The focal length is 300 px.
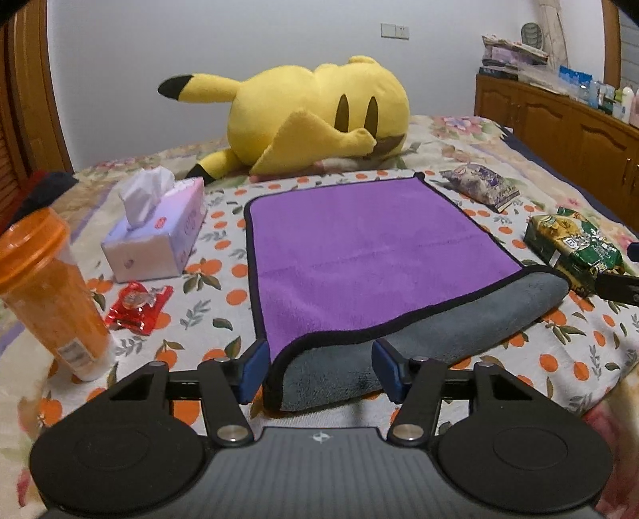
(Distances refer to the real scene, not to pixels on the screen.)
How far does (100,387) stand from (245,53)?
1607 mm

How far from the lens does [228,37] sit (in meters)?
1.094

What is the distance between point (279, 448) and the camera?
55 millimetres

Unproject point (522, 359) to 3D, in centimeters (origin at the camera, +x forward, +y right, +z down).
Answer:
(20.1, 16.6, 6.8)

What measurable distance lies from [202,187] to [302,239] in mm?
174

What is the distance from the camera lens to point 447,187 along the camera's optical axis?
463 millimetres

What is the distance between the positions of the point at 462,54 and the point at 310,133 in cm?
169.9

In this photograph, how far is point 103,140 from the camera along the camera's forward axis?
123.3 centimetres

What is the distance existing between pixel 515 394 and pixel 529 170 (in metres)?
0.804

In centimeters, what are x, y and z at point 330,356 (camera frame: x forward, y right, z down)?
(18.7, 0.5, 5.1)

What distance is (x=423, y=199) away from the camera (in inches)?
16.35

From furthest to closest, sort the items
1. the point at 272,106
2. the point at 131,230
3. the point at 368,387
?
the point at 272,106
the point at 131,230
the point at 368,387

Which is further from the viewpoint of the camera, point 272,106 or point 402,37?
point 402,37

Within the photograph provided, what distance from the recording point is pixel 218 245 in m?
0.341

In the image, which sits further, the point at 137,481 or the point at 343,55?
the point at 343,55

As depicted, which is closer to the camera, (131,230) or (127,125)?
(131,230)

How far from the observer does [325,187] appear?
1.481 ft

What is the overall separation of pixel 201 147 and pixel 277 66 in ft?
2.878

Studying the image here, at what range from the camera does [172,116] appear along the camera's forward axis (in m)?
1.292

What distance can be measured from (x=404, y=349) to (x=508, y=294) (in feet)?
0.403

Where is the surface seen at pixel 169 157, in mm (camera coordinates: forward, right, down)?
(721, -438, -341)

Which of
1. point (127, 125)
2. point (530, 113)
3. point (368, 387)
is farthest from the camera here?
point (127, 125)

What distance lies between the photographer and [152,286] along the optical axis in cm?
28.5
